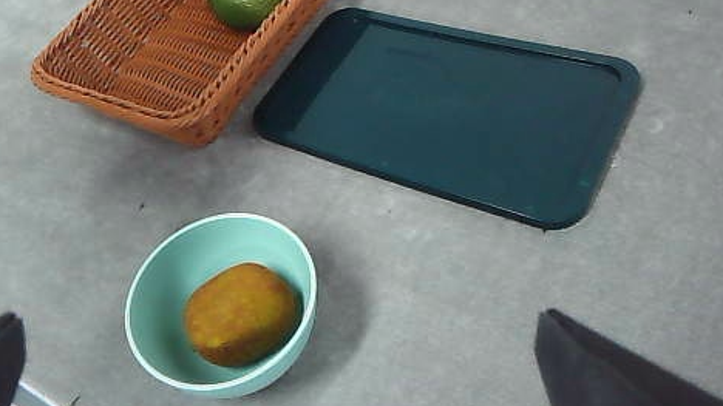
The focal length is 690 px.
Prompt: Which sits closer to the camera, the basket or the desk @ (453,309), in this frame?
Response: the desk

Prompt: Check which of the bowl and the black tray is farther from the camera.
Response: the black tray

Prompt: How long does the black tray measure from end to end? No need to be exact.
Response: about 27 centimetres

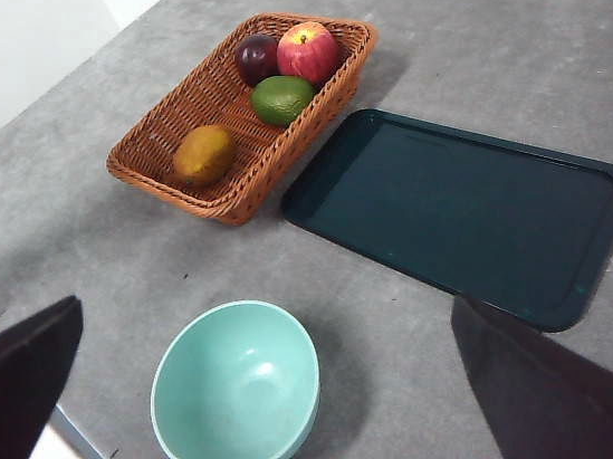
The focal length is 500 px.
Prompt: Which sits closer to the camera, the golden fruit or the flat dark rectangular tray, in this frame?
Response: the flat dark rectangular tray

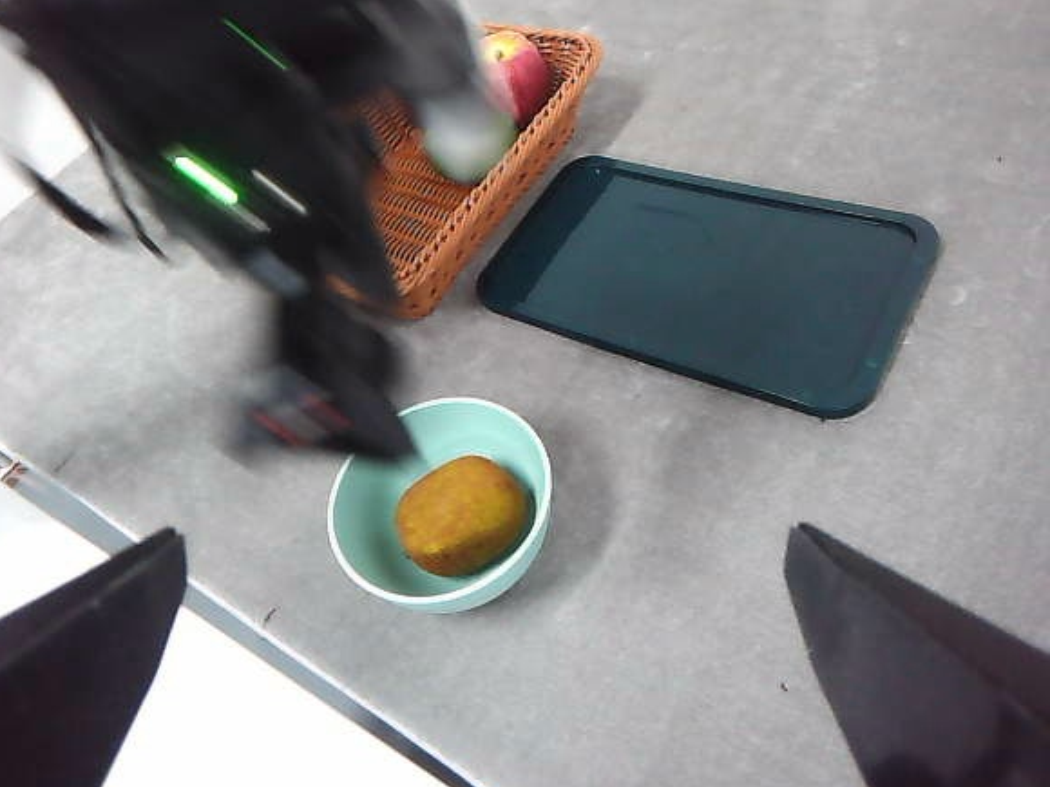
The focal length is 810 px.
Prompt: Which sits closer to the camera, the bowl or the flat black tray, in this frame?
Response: the bowl

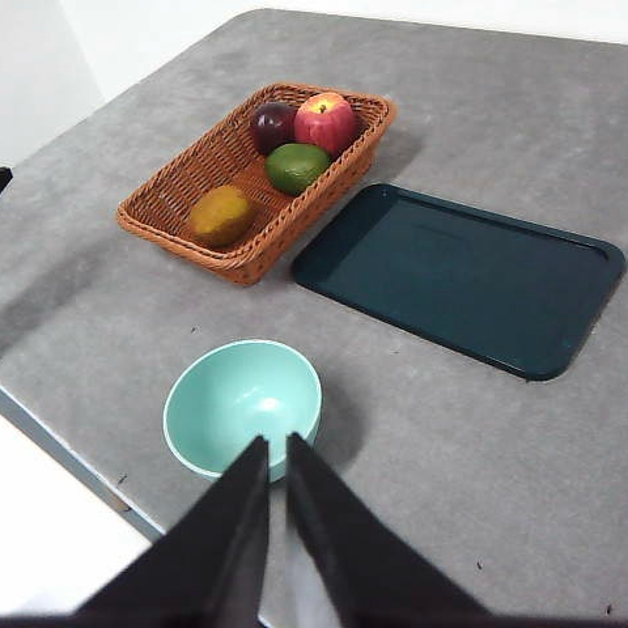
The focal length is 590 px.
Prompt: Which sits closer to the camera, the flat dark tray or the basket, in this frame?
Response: the flat dark tray

